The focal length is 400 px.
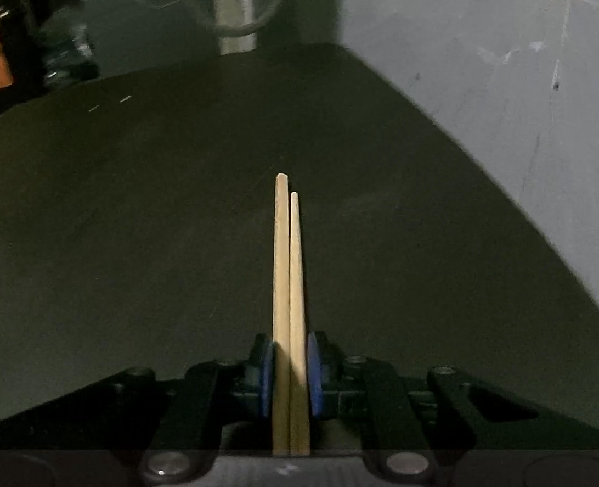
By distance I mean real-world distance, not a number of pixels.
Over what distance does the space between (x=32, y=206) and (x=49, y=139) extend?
12.3 centimetres

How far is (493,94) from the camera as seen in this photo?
0.25 m

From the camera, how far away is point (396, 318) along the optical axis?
187mm

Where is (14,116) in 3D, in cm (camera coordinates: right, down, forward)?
(-36.8, -16.6, 41.4)

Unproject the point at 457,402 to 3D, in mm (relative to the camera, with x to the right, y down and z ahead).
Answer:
(33, 33, 75)

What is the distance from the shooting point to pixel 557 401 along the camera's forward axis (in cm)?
14.6

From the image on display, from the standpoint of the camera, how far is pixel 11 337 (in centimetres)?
18.0

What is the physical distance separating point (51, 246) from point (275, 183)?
0.514ft

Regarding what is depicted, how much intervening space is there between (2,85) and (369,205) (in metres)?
1.69

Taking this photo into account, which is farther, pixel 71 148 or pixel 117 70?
pixel 117 70

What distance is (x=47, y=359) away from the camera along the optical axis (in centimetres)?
17.1

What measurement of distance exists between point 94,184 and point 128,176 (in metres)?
0.03

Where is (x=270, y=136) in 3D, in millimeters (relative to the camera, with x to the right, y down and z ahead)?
(-23, -84, 314)

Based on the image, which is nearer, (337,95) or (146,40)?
(337,95)

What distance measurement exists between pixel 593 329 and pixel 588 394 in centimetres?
4.1

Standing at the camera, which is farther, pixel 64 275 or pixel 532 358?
pixel 64 275

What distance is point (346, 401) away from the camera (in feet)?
0.28

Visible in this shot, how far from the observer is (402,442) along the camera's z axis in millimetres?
62

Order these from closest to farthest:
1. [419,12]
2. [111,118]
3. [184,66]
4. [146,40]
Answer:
1. [419,12]
2. [111,118]
3. [184,66]
4. [146,40]

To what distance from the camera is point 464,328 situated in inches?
7.07

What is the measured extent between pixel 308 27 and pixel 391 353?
61.0 centimetres

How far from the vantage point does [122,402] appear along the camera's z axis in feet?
0.23

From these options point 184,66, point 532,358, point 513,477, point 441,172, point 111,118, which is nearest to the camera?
point 513,477
